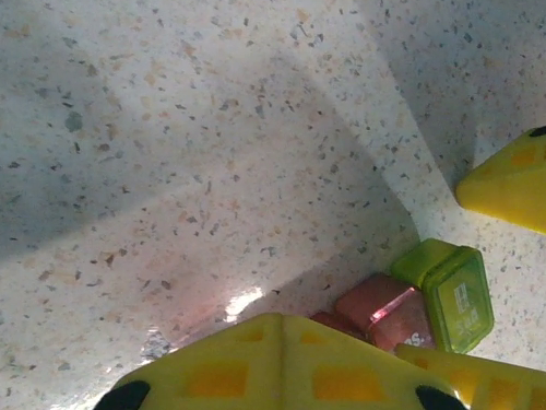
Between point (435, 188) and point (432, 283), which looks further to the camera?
point (435, 188)

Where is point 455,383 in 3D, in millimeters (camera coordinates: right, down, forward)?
(54, 52, 127)

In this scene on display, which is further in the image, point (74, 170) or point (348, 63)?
point (348, 63)

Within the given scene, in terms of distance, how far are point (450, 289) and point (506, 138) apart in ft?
0.28

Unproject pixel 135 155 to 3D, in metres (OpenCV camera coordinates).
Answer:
(-0.039, -0.014, 0.120)

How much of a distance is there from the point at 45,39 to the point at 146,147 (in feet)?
0.12

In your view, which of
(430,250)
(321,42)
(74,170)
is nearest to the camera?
(74,170)

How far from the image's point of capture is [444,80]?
170 millimetres

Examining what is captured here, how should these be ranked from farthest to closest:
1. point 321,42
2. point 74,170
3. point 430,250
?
point 430,250
point 321,42
point 74,170

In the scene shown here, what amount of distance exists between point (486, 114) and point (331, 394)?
0.16 m

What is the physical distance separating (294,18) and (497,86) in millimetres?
107

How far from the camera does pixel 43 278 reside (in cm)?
11.5

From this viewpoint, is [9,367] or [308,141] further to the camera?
[308,141]

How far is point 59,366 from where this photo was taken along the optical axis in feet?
0.40

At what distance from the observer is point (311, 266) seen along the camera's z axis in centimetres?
15.6

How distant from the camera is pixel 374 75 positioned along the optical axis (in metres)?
0.15

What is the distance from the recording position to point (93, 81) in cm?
11.1

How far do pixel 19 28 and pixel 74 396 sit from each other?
10.1cm

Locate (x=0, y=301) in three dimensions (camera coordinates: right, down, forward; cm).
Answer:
(-7.1, 2.5, 11.2)

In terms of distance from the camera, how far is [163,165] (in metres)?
0.12

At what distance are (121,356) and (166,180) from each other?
55 mm

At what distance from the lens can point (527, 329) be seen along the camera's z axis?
9.14 inches

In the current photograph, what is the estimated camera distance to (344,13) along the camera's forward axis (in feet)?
0.47
